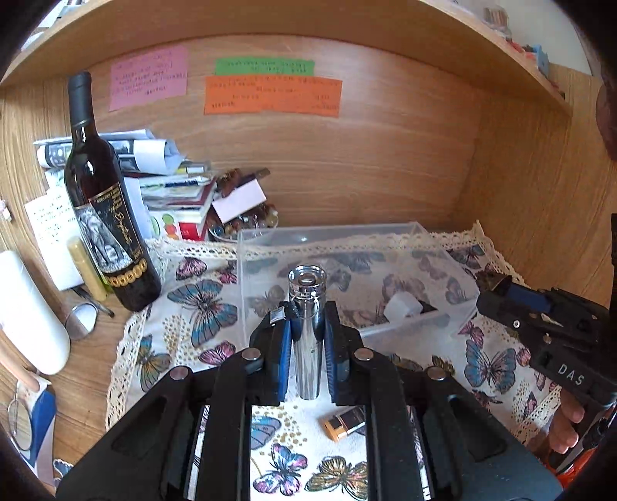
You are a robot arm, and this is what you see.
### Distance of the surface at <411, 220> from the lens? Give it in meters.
0.480 m.

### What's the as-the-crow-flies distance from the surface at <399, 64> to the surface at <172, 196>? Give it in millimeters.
396 mm.

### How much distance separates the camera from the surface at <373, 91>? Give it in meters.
0.312 m.

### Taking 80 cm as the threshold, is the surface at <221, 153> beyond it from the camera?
No.

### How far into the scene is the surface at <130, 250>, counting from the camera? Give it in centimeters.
21.0 cm.

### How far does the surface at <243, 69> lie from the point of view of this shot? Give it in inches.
10.3 in.

